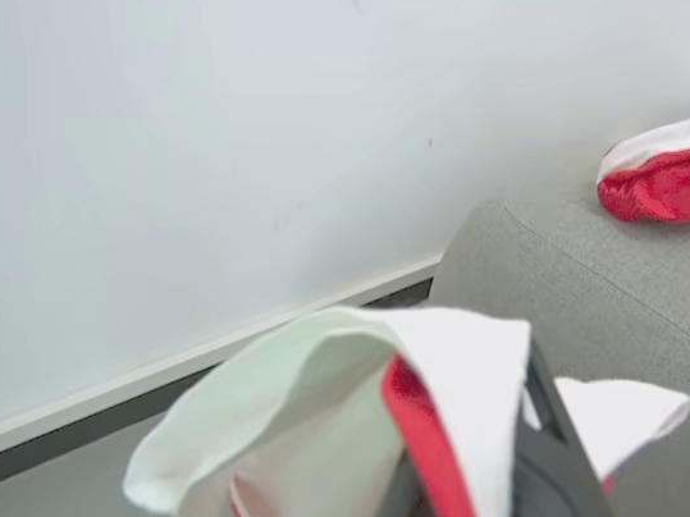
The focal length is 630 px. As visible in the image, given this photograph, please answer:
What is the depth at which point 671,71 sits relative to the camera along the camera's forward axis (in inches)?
40.01

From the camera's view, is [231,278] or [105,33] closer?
[105,33]

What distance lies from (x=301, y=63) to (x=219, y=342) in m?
0.323

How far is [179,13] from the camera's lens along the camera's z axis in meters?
0.548

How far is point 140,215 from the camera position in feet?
2.035

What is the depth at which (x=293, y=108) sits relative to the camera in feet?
2.134

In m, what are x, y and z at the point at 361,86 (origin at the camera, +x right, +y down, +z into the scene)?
(0.020, -0.182, 0.682)

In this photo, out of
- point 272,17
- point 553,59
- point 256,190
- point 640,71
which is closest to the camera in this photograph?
point 272,17

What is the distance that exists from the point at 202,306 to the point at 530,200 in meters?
0.379

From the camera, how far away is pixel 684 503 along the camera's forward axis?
1.283 ft

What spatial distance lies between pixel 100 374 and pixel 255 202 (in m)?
0.235

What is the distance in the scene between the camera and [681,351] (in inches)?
15.66

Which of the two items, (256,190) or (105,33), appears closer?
(105,33)

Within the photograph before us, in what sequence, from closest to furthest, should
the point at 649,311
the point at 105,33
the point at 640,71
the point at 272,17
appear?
the point at 649,311 → the point at 105,33 → the point at 272,17 → the point at 640,71

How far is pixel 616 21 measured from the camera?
861mm

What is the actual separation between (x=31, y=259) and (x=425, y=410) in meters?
0.574

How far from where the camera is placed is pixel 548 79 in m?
0.846

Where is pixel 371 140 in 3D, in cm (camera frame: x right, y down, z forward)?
(3.3, -13.5, 72.9)

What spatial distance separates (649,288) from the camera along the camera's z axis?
1.409 ft

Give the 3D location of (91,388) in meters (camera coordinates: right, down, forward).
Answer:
(-0.254, 0.135, 0.686)

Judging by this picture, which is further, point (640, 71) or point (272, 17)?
point (640, 71)

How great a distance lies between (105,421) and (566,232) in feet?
1.733

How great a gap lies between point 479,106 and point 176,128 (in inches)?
15.18
